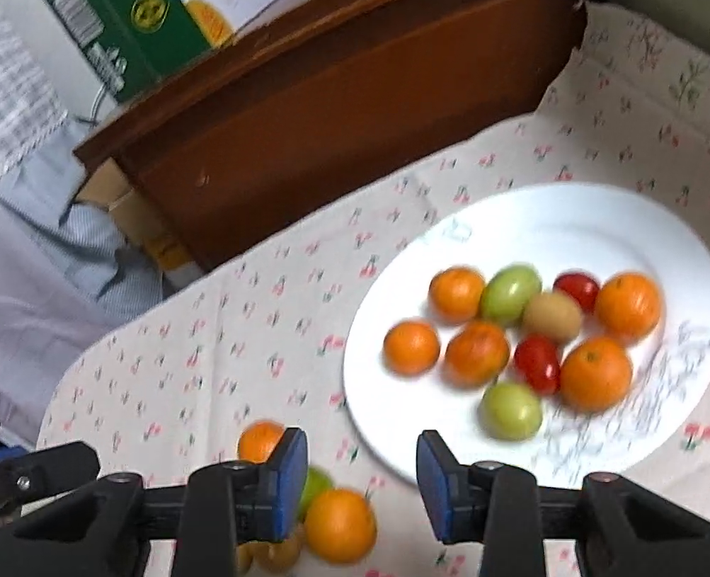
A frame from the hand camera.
- What is the true 3D distance from pixel column 658, row 190 to pixel column 342, row 121 (cm)? Number only.
= 26.2
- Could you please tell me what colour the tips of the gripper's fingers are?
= The tips of the gripper's fingers are blue.
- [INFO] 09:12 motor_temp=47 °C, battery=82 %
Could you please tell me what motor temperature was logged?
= The logged motor temperature was 47 °C.
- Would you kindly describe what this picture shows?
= A two-fingered gripper is held over a table with a patterned cloth, where assorted small fruits sit on a plate and a few more lie beside it.
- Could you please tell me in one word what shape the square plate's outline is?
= Round
